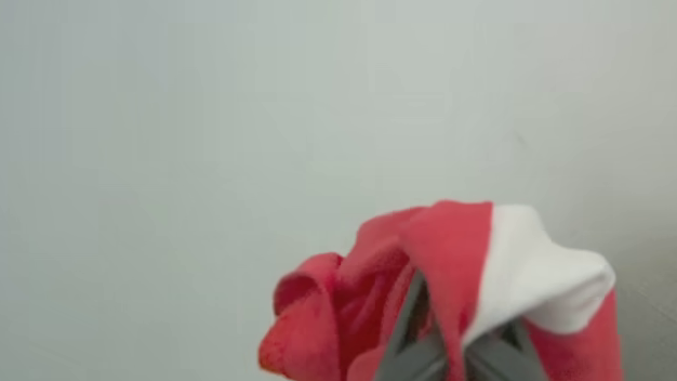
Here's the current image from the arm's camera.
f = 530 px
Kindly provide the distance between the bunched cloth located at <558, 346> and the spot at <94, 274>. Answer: roughly 0.633 m
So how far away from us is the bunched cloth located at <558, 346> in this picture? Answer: roughly 0.096 m
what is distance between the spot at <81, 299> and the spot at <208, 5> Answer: roughly 0.355 m
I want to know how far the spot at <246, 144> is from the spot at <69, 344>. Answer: roughly 0.309 m
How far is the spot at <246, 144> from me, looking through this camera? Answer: roughly 0.642 m
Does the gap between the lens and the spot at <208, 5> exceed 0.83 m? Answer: no
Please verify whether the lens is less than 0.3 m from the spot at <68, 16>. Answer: no
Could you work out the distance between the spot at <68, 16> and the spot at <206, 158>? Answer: roughly 0.182 m
